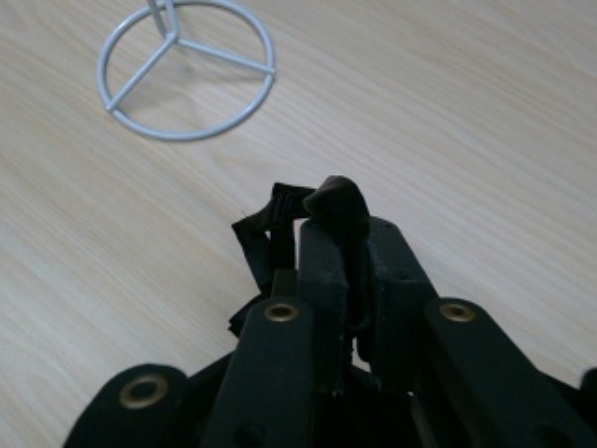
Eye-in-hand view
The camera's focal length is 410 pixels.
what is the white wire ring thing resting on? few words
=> a light wood-grain surface
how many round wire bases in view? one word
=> One
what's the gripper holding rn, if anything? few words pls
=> a black strap-like item
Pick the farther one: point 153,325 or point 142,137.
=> Point 142,137.
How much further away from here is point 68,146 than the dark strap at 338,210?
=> 19 centimeters.
